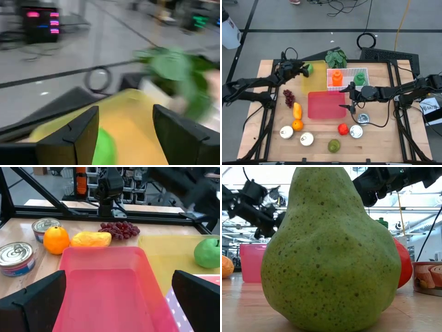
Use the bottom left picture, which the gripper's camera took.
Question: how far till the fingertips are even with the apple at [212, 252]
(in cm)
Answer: Approx. 25.4cm.

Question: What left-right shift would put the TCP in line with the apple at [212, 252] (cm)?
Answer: 26.6cm right.

